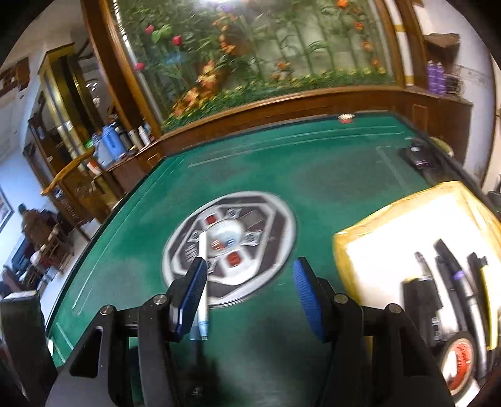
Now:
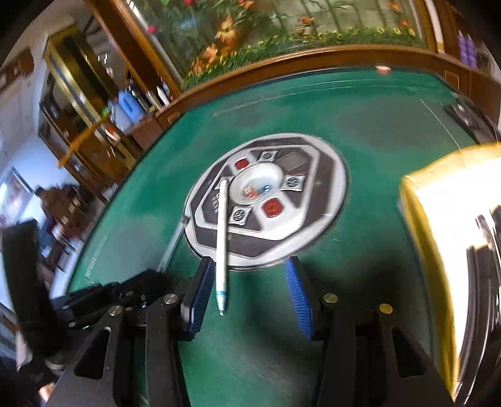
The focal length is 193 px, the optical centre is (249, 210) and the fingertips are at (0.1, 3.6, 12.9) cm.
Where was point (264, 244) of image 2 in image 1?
[226, 289]
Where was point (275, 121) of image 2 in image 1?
[242, 178]
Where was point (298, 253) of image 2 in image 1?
[252, 295]
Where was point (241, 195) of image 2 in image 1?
[210, 248]
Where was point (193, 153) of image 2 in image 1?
[170, 204]
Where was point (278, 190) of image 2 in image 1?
[239, 244]
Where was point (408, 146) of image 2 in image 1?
[354, 198]
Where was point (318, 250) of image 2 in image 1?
[267, 292]
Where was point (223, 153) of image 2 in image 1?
[196, 208]
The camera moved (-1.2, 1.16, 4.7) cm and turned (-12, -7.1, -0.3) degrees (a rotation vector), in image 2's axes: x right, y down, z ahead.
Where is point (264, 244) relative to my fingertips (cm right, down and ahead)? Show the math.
In image 1: (226, 289)
Lens distortion: too large to triangulate
Depth ≈ 15.7 cm
Right of the camera = (x - centre x) · depth / focal length = (264 - 249) · 15.7 / 193 = 1.2 cm
Down from the camera = (y - centre y) · depth / focal length = (244 - 210) · 15.7 / 193 = 2.8 cm
Offset = (right, down, depth) - fingertips = (1.2, 2.8, 15.7) - (0.1, 3.6, 12.9) = (1.1, -0.8, 2.8) cm
Would the fingertips close on that exact spot? no
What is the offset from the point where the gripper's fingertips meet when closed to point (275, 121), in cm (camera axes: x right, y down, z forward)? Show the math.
In image 1: (242, 178)
Lens distortion: too large to triangulate
Depth ≈ 28.3 cm
Right of the camera ≈ 4.2 cm
Down from the camera ≈ -14.3 cm
Offset = (right, down, depth) - fingertips = (4.2, -14.3, 28.3) - (0.1, 3.6, 12.9) = (4.1, -17.9, 15.4) cm
Would the fingertips close on that exact spot? no
